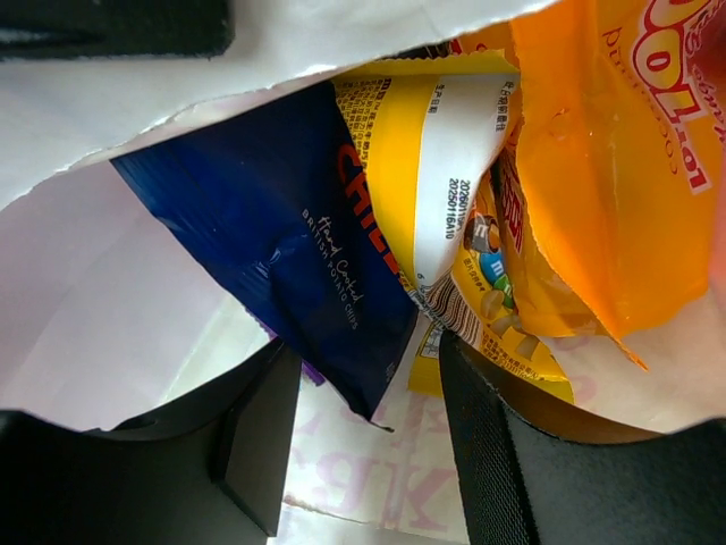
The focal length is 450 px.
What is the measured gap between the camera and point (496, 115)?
0.329ft

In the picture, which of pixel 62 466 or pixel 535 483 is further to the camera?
pixel 535 483

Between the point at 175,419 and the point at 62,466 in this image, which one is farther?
the point at 175,419

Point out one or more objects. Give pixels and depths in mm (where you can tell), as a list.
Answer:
- orange packet (601, 170)
- yellow packet (391, 148)
- dark blue packet (272, 227): 120 mm
- paper bag (91, 284)

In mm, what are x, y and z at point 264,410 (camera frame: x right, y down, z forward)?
(-24, 29, 99)

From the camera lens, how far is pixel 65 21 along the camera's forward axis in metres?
0.042

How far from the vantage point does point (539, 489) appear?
0.199ft

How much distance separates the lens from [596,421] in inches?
2.88

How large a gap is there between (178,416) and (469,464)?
0.066m

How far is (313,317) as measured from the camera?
138mm

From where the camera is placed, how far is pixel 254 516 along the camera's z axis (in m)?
0.091

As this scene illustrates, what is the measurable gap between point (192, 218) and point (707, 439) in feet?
0.342

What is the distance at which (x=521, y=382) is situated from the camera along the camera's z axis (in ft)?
0.322

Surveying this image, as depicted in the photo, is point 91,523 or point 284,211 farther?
point 284,211

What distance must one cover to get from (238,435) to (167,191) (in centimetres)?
5.8

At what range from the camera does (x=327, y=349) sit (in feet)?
0.477

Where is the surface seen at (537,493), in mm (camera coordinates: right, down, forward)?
(23, 30, 62)
